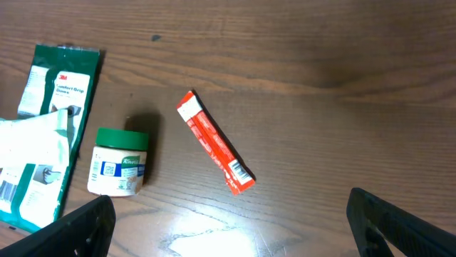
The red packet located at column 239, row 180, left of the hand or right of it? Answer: Right.
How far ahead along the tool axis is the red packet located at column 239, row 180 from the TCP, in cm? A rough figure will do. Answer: 17 cm.
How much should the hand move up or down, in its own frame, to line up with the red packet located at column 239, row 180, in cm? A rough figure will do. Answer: Down 12 cm.
